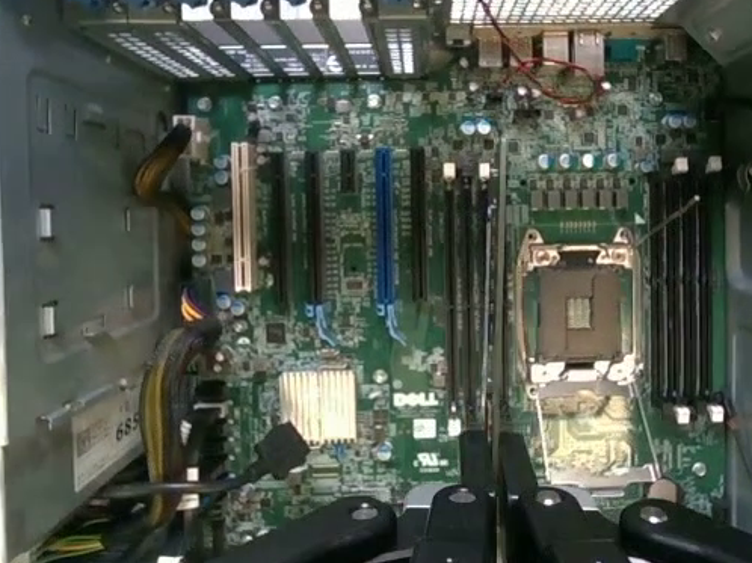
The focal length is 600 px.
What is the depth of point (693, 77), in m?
0.363
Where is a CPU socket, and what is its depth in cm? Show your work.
Pixel: (577, 295)
Endpoints: (577, 245), (577, 390)
Size in pixels = 390 - 245 = 145 px
Actual size ≈ 8.7 cm
Distance from the camera = focal length · actual size / size in pixels = 600 · 8.7 / 145 = 36.0 cm
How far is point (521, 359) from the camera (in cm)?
36.1
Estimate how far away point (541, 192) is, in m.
0.355
